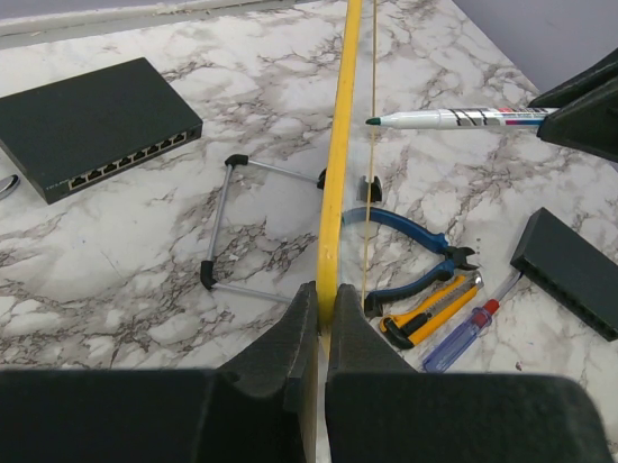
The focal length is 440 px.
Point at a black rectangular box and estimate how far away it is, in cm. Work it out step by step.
Position in the image: (74, 132)
Edge pixels: (9, 156), (170, 87)
Size in the image = sqrt((170 - 9)^2 + (156 - 87)^2) = 175 px
True size: about 15.9 cm
Depth = focal length * true size / size in the image = 440 * 15.9 / 175 = 40.0 cm
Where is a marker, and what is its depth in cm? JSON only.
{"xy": [447, 118], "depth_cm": 20.6}
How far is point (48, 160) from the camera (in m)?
0.370
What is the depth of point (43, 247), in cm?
35.5
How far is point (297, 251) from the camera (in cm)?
43.8
